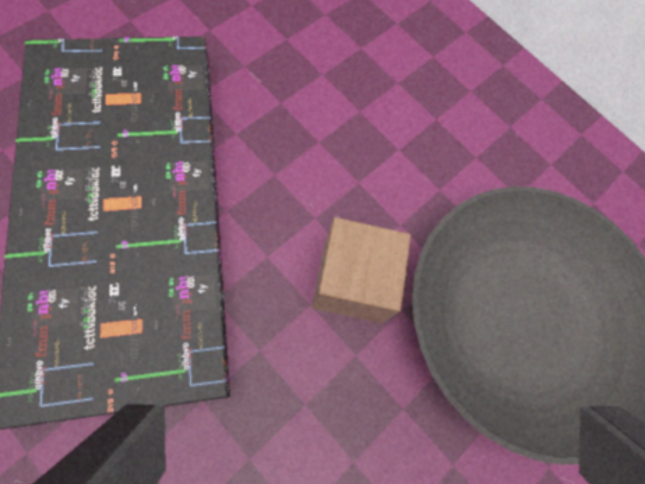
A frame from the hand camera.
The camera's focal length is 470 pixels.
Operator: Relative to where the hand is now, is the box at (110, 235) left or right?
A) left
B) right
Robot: A
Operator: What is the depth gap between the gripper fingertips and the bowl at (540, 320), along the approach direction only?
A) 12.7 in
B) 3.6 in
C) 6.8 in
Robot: C
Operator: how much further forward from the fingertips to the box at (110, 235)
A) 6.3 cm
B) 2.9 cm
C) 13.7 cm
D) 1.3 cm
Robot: C
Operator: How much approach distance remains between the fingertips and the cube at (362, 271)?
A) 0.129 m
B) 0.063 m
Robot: A
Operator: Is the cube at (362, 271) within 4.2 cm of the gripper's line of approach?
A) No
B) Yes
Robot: B
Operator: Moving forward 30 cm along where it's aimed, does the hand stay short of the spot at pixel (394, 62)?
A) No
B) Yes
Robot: A
